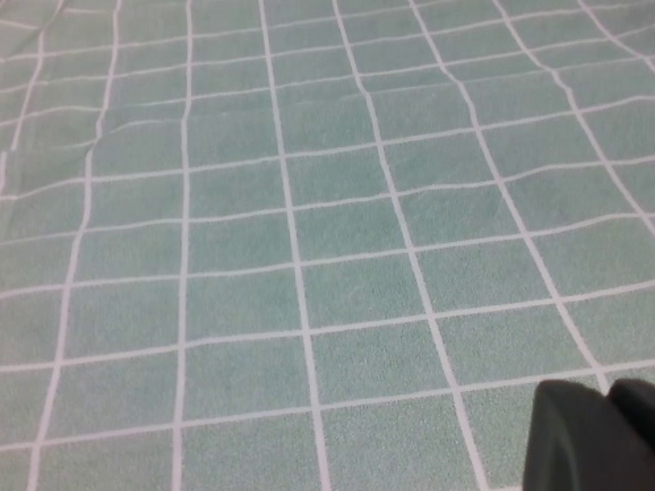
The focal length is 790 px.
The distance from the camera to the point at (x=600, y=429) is 94 mm.
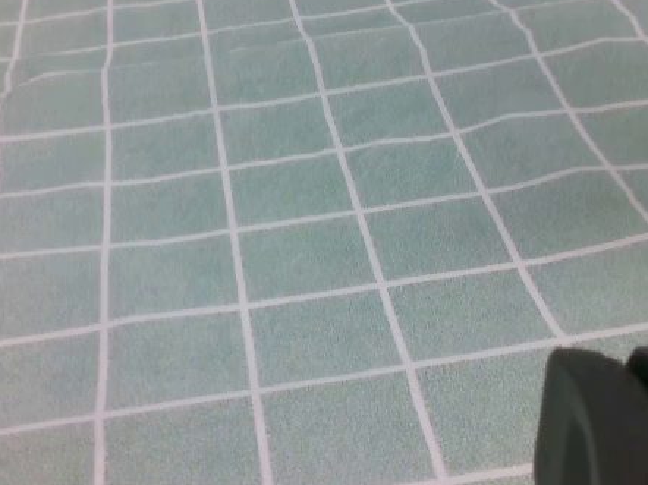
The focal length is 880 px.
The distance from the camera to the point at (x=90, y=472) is 252 mm.
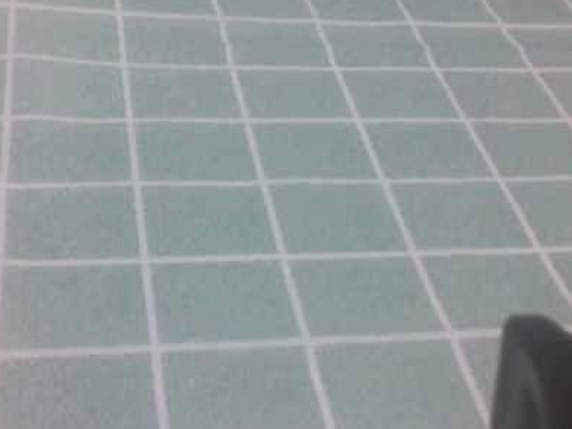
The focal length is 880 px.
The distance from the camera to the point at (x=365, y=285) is 347 mm.
